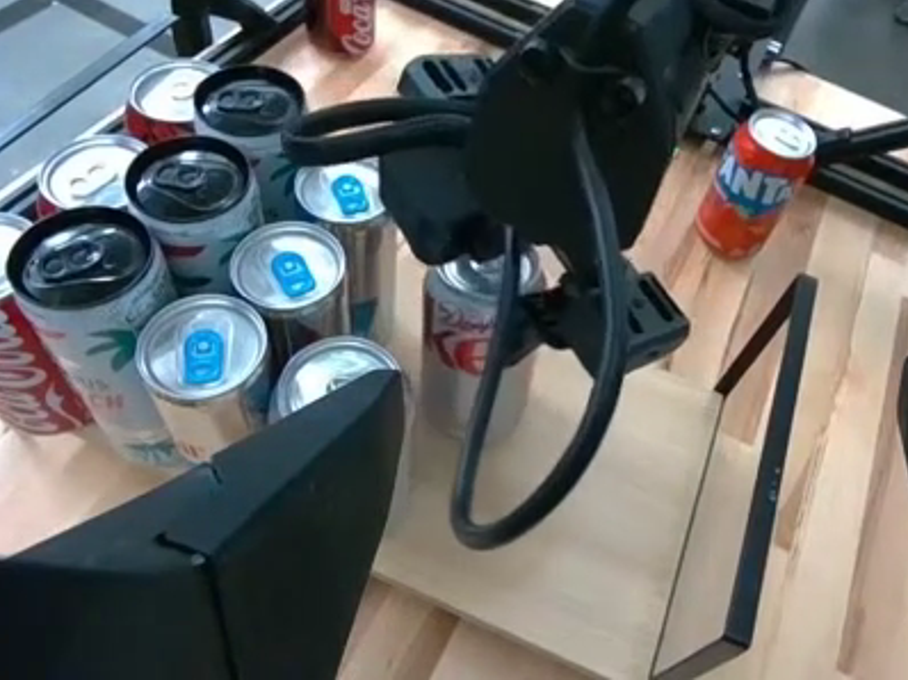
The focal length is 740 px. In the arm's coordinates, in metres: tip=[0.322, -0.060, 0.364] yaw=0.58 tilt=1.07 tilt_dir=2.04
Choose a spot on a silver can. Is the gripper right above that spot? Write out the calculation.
Silver can: pixel (461, 284)
Where the gripper would land: below the image
Gap right in the image ~ -0.021 m
Gap up in the image ~ 0.169 m
Image right, in the arm's axes = (cos(yaw), sin(yaw)) = (cos(0.58), sin(0.58)) = (0.836, 0.548)
Image up, in the arm's axes = (-sin(yaw), cos(yaw)) = (-0.548, 0.836)
Move = gap right * image right + gap up * image up = -0.021 * (0.836, 0.548) + 0.169 * (-0.548, 0.836) = (-0.110, 0.130) m
Target = tip + move = (0.322, -0.060) + (-0.110, 0.130) = (0.212, 0.070) m
Length of the move = sqrt((-0.110)**2 + 0.130**2) = 0.170 m
Lined up (within 0.02 m)? 0.170 >= 0.02, so no
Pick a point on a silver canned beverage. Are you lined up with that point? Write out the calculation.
Silver canned beverage: pixel (204, 368)
Where the gripper would land: below the image
Gap right in the image ~ -0.124 m
Gap up in the image ~ 0.114 m
Image right, in the arm's axes = (cos(yaw), sin(yaw)) = (cos(0.58), sin(0.58)) = (0.836, 0.548)
Image up, in the arm's axes = (-sin(yaw), cos(yaw)) = (-0.548, 0.836)
Move = gap right * image right + gap up * image up = -0.124 * (0.836, 0.548) + 0.114 * (-0.548, 0.836) = (-0.166, 0.027) m
Target = tip + move = (0.322, -0.060) + (-0.166, 0.027) = (0.156, -0.033) m
Length of the move = sqrt((-0.166)**2 + 0.027**2) = 0.168 m
Lined up (within 0.02 m)? 0.168 >= 0.02, so no
